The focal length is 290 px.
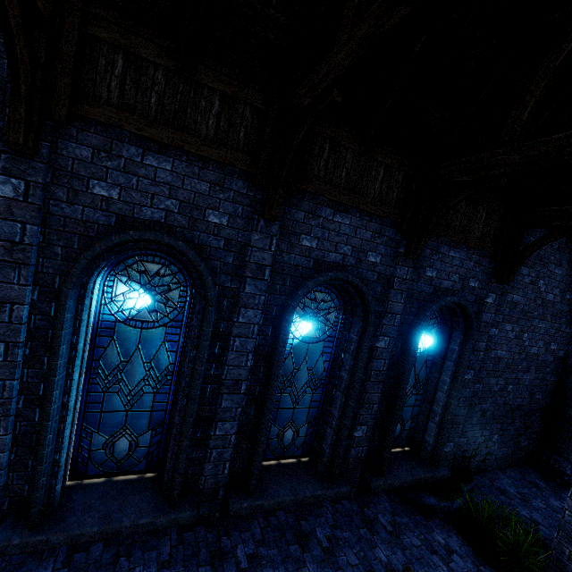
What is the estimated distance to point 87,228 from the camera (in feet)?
12.0

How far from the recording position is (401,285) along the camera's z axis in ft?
18.9

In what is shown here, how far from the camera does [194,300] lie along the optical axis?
4.60m

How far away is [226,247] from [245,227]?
421 millimetres

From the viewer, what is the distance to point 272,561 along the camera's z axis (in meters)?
4.57

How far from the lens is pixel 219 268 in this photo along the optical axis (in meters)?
4.37

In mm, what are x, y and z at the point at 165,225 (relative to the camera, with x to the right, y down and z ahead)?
(-1676, -841, 3986)

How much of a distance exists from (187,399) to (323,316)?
285 centimetres

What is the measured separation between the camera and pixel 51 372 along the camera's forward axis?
3.52 metres

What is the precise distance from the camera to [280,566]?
453 centimetres

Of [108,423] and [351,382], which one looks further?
[351,382]

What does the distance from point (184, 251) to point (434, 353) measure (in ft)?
21.1

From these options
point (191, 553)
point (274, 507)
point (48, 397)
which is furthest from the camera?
point (274, 507)

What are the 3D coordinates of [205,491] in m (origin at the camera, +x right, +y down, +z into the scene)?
(-1.36, 3.46, 4.82)

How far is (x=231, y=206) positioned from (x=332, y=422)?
453 centimetres

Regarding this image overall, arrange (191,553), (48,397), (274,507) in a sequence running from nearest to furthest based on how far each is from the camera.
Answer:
(48,397) < (191,553) < (274,507)

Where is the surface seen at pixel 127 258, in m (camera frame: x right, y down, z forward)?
(-2.34, -0.40, 4.22)

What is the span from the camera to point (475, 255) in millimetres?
6531

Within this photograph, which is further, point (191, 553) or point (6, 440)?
point (191, 553)

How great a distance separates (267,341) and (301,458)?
9.91 ft

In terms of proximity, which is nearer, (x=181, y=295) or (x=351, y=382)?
(x=181, y=295)

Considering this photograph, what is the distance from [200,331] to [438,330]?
5.76 m

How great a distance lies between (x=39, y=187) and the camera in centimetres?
335
